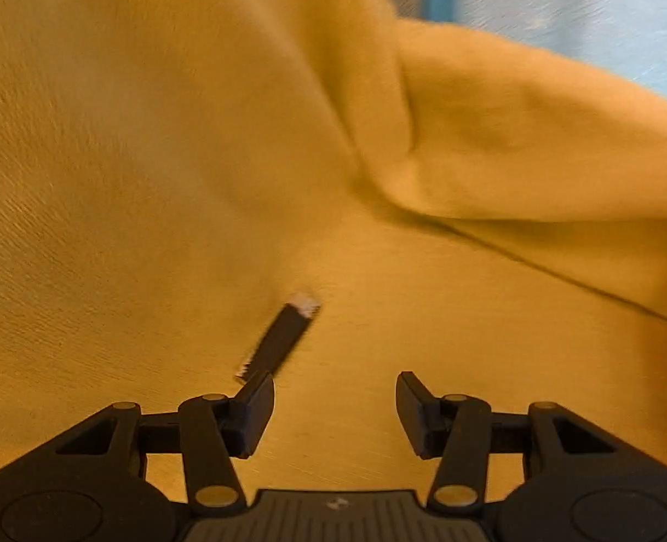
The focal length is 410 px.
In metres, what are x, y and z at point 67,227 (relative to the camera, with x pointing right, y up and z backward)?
(-0.101, 0.018, -0.130)

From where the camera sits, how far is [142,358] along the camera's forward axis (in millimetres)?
188

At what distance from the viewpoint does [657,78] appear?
0.779ft

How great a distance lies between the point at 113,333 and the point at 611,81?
318mm

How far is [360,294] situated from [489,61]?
0.634ft

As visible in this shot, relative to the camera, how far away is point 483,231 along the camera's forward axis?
0.31 meters

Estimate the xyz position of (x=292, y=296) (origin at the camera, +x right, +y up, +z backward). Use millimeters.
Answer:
(-30, -19, -301)

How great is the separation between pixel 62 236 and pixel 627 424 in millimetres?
356

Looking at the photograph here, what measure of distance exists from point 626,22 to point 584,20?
0.130ft

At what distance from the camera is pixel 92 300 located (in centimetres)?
15.1

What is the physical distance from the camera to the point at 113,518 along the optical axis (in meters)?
0.05

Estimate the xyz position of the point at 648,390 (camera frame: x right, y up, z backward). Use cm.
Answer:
(24.7, -9.0, -23.6)

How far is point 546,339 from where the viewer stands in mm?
274

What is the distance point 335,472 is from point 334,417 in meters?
0.04

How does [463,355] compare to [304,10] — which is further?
[463,355]

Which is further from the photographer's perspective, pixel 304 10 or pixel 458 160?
pixel 458 160

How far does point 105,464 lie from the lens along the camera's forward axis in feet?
0.20

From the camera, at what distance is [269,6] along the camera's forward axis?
185 millimetres

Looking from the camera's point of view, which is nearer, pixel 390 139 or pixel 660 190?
pixel 660 190

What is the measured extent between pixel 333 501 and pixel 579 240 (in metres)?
0.29

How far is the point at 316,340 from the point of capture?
0.29 m
